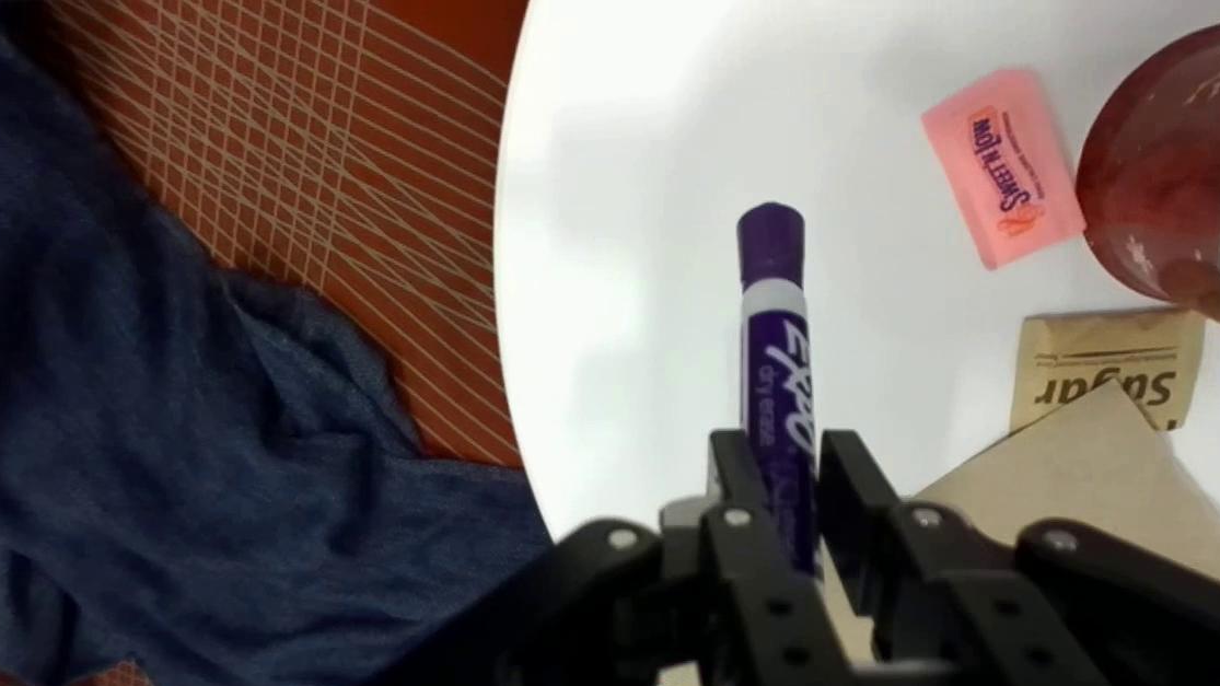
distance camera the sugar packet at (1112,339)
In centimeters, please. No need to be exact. about 30 cm
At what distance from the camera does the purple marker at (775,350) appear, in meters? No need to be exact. about 0.18 m
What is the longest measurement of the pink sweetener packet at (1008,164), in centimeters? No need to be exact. about 6 cm
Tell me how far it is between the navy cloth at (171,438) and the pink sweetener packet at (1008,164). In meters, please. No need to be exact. about 0.58 m
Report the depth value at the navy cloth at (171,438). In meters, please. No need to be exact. about 0.59 m
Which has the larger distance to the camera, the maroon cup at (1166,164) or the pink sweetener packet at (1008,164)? the pink sweetener packet
